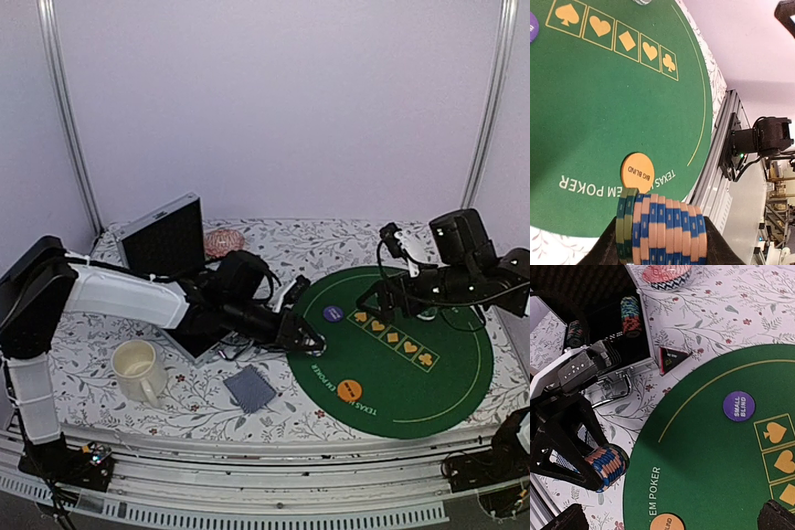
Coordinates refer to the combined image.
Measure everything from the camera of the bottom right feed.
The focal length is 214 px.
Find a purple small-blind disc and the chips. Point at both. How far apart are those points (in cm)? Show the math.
Purple small-blind disc: pixel (739, 405), depth ≈ 30.0 cm
Chips: pixel (605, 467), depth ≈ 19.2 cm
Gap in the image plane ≈ 17.2 cm
Depth gap = 30.0 - 19.2 = 10.8 cm
Total distance = √(gap in the image plane² + depth gap²) = √(17.2² + 10.8²) = 20.3 cm
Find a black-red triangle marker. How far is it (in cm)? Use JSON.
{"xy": [672, 357], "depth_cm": 36.5}
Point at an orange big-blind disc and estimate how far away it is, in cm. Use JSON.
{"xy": [668, 529], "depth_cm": 26.0}
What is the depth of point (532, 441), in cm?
16.3
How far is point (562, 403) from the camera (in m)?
0.194
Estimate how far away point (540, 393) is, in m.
0.176
